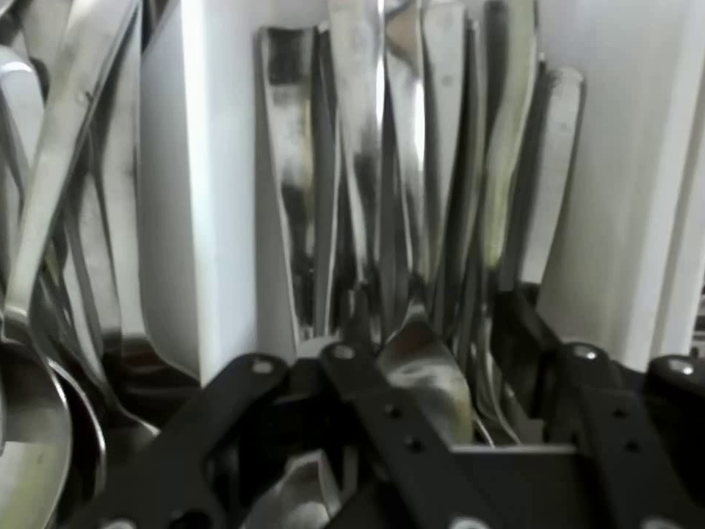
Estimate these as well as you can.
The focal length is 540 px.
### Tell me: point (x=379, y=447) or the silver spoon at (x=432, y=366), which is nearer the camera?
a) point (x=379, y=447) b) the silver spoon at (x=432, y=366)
a)

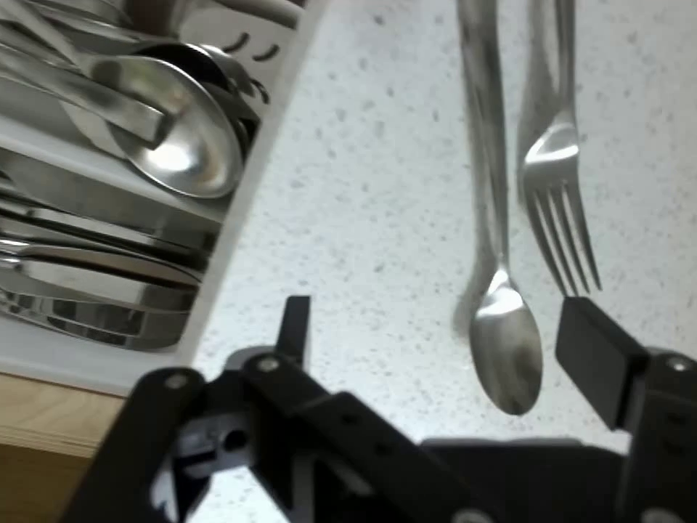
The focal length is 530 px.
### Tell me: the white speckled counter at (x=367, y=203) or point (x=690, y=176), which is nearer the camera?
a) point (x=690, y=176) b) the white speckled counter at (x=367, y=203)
b)

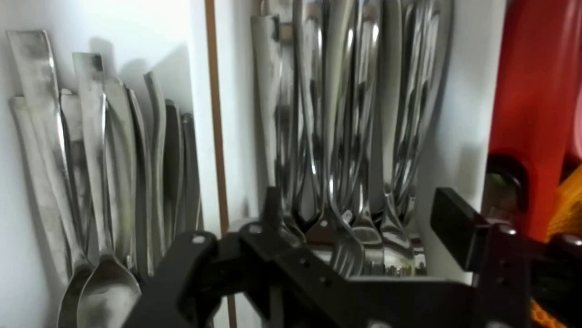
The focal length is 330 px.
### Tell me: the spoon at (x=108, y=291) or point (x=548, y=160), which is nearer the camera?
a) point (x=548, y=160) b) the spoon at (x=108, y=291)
a)

